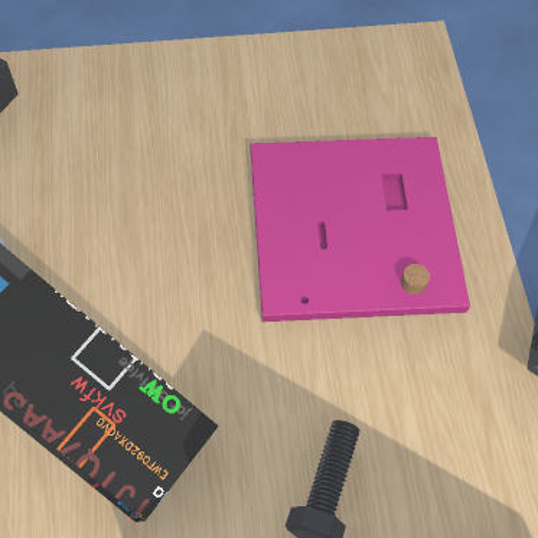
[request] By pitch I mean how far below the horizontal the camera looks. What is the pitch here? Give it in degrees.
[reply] 61°
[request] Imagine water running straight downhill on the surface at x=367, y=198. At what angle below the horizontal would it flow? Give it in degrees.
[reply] 0°
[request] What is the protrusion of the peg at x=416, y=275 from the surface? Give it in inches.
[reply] 0.4 inches
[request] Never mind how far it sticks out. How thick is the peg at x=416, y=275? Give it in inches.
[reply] 0.6 inches
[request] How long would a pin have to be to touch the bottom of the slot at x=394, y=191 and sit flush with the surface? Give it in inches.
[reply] 0.3 inches
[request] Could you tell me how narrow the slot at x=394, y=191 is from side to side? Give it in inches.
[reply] 0.5 inches
